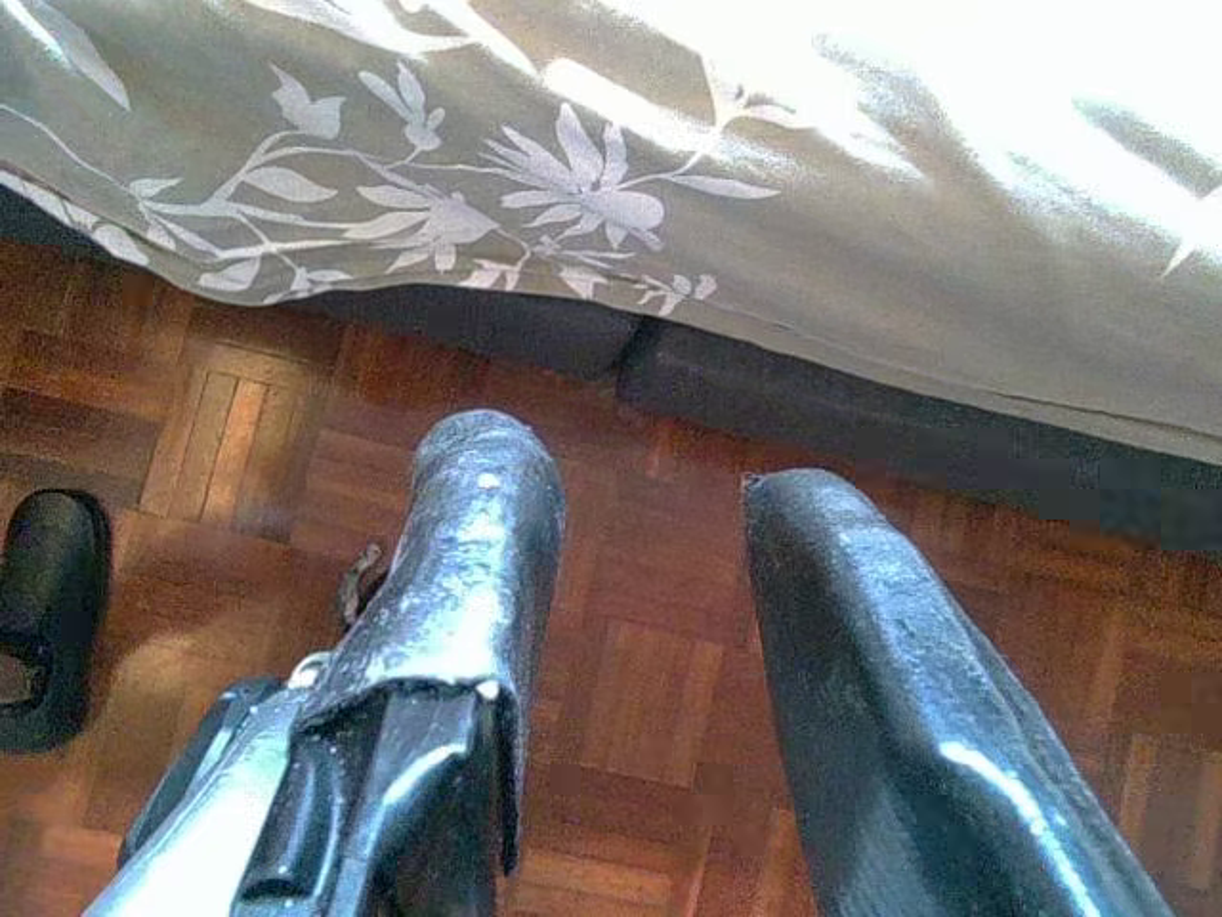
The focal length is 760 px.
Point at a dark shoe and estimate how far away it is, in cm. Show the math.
Position in the image: (48, 612)
Endpoints: (55, 490), (55, 747)
Size in the image = 747 - 490 = 257 px
Actual size ≈ 21.7 cm
Distance from the camera = focal length × actual size / size in the image = 760 × 21.7 / 257 = 64.2 cm
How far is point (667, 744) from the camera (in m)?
0.74
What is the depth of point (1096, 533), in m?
0.82
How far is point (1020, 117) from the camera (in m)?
0.29
